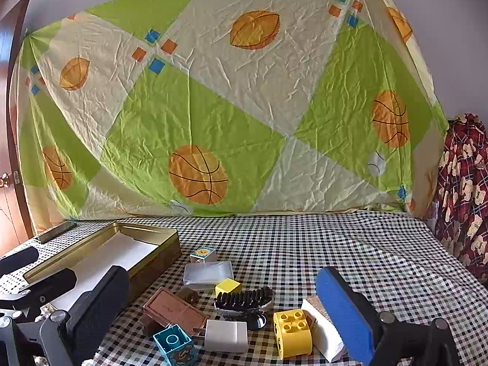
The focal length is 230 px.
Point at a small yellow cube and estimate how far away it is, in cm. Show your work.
Location: (227, 286)
Edges: (214, 288), (240, 283)
Size in the image = sqrt((240 - 214)^2 + (288 - 283)^2) = 26 px
Physical size: about 3.7 cm
Depth = focal length * physical size / size in the image = 230 * 3.7 / 26 = 32.7 cm
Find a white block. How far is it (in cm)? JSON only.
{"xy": [226, 335], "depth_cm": 21.8}
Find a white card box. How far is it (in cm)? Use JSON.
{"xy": [324, 335], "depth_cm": 19.1}
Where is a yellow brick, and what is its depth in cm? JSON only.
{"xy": [292, 334], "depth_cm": 19.3}
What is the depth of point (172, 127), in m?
0.548
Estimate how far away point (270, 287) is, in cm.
32.9
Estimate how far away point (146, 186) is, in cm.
61.6
